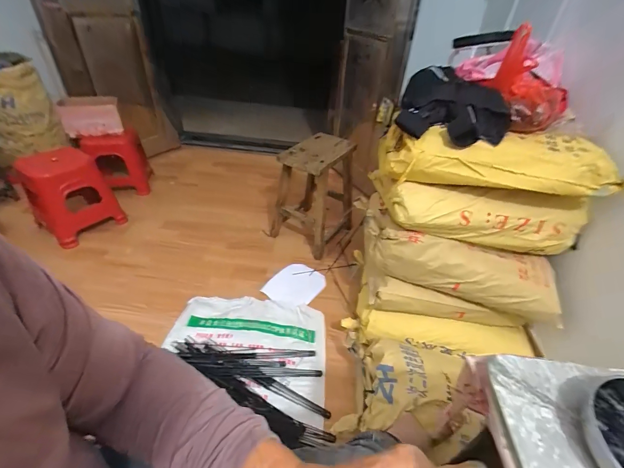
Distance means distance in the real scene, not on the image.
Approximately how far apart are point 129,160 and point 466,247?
2263mm

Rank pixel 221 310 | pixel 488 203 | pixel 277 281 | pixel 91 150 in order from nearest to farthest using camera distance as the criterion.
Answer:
pixel 488 203 < pixel 221 310 < pixel 277 281 < pixel 91 150

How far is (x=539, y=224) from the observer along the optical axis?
0.987 m

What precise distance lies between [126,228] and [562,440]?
2208 millimetres

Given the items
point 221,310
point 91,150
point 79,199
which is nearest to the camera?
point 221,310

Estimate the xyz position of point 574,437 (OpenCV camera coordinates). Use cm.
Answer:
(26.3, 20.5, 31.5)

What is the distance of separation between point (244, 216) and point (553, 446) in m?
1.925

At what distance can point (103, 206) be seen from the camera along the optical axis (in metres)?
1.953

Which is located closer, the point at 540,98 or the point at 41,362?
the point at 41,362

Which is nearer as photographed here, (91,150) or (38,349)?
(38,349)

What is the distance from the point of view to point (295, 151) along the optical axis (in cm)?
156.0

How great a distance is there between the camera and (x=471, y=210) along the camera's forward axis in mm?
975

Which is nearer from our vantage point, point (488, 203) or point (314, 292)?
point (488, 203)

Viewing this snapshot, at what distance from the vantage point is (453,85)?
99.7 cm

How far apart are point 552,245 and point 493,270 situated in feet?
0.697

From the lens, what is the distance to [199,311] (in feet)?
4.476

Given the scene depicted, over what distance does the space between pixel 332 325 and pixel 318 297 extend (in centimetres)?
18.4

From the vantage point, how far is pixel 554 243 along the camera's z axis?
3.381 feet

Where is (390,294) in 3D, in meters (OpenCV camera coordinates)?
(0.280, 0.216, 1.118)

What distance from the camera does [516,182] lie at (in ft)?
2.954

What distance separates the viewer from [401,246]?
1.040 meters

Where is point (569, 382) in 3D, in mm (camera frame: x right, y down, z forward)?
(295, 171, 359)

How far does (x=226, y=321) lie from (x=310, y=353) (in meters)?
0.378
